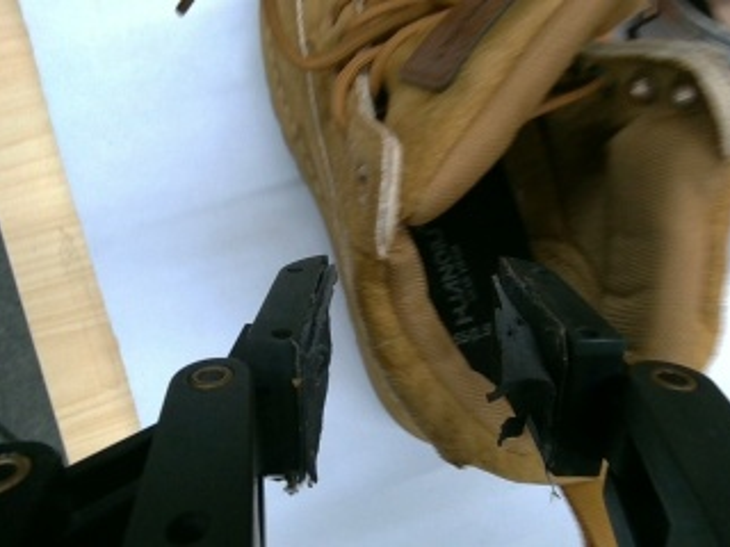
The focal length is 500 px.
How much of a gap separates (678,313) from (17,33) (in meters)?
0.329

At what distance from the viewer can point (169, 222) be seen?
0.817 ft

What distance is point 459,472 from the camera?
0.254 meters

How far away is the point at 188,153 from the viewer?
251mm

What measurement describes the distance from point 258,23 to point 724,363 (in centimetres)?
30.8

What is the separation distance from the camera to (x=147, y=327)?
0.811ft

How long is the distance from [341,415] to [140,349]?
10.5 cm

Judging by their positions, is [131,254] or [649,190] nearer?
[649,190]

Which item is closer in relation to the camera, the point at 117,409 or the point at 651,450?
the point at 651,450

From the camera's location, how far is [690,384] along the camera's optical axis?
0.226 ft

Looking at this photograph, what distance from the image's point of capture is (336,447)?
9.86 inches

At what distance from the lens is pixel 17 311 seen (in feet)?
2.763

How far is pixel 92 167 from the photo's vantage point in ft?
0.816

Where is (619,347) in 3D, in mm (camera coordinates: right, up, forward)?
(39, -11, 74)

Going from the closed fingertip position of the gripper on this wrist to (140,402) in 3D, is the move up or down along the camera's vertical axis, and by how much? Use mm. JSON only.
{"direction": "down", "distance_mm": 57}

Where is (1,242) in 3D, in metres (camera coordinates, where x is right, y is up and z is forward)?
(-0.618, 0.052, 0.843)

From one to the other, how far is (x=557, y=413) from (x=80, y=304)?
259 millimetres

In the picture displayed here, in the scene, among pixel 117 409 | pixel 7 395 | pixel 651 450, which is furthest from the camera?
pixel 7 395

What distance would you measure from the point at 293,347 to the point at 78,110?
0.781 ft

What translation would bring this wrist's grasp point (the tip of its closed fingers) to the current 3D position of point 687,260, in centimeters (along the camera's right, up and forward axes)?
(7.2, 1.1, 1.2)

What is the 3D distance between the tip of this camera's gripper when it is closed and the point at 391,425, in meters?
0.155

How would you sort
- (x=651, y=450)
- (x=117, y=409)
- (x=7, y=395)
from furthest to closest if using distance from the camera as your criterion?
1. (x=7, y=395)
2. (x=117, y=409)
3. (x=651, y=450)

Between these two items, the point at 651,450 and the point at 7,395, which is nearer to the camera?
the point at 651,450

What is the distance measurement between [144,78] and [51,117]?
50 mm

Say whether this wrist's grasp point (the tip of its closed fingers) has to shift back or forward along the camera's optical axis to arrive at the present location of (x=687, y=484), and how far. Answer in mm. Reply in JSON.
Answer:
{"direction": "back", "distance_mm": 61}

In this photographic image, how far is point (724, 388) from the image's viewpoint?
265 millimetres

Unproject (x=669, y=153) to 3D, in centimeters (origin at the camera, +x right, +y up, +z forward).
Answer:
(7.9, 3.1, 12.6)
